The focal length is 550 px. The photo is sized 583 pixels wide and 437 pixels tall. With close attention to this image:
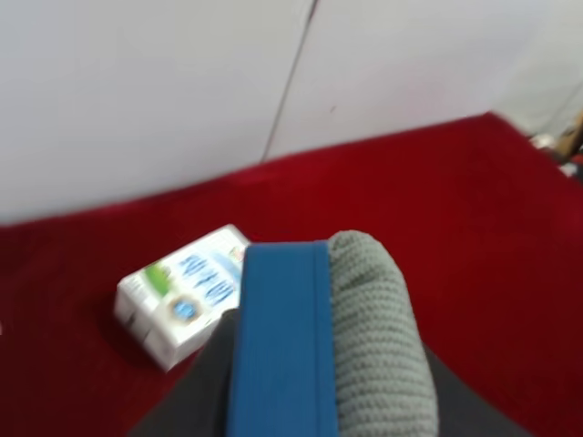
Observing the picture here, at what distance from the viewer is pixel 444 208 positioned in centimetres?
63.1

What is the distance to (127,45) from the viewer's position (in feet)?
1.327

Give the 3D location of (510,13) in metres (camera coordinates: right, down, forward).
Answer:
(0.269, -0.257, 0.699)

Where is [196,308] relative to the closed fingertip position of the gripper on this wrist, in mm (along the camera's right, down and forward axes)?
(-72, 34, 269)

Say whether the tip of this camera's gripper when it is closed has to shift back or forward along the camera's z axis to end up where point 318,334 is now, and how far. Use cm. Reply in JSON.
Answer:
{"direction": "back", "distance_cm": 3.8}

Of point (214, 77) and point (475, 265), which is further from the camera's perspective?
point (475, 265)

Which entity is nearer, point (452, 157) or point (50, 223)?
point (50, 223)

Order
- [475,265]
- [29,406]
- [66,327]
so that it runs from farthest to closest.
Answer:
[475,265], [66,327], [29,406]

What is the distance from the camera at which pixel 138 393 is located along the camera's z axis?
14.90 inches

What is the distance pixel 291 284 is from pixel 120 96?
38.2cm

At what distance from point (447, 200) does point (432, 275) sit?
0.129 m

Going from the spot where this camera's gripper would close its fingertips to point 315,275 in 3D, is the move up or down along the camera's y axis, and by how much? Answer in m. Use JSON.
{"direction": "up", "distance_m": 0.019}

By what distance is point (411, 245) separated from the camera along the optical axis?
570 millimetres

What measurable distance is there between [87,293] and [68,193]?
0.098m

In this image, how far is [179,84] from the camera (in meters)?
0.457

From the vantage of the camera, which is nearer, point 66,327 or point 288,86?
point 66,327

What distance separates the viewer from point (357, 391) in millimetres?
78

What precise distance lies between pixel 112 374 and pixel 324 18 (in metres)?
0.348

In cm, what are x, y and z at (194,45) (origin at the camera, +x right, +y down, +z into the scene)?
(-7.8, -13.6, 43.9)

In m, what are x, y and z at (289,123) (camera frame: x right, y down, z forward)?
(-0.005, -0.101, 0.581)

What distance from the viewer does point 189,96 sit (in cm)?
47.2

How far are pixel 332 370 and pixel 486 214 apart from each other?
611 mm

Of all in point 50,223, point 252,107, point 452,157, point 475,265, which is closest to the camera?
point 50,223

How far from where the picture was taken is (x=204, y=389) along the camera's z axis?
85 mm

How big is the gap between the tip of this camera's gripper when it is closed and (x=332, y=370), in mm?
42

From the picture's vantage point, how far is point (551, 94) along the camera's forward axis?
1.006 m

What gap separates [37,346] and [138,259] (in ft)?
0.333
